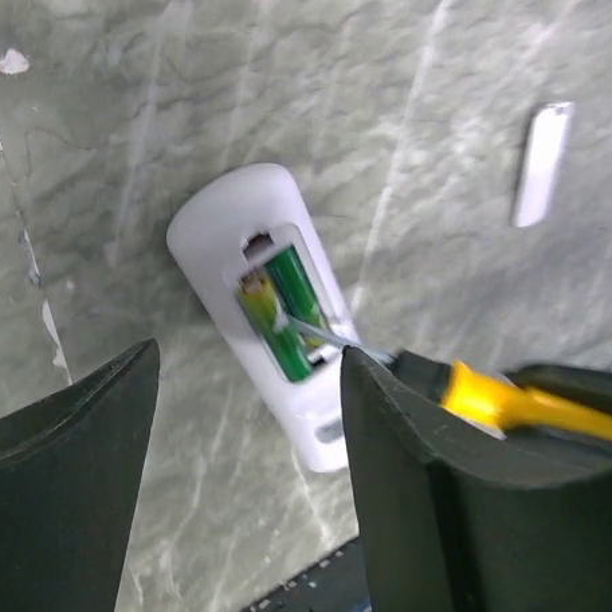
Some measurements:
**If the camera turned toward the yellow handle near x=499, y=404 and badly overshot, from which edge of the view would the yellow handle leave, right or left?**
left

**If the yellow handle were slid sideways to the nearer side edge of the photo, which edge would it reach, left or right?**
right

**With y measured upward from the image's bottom edge, is the y of the battery near x=258, y=295 greater than the y of the yellow handle?**
yes

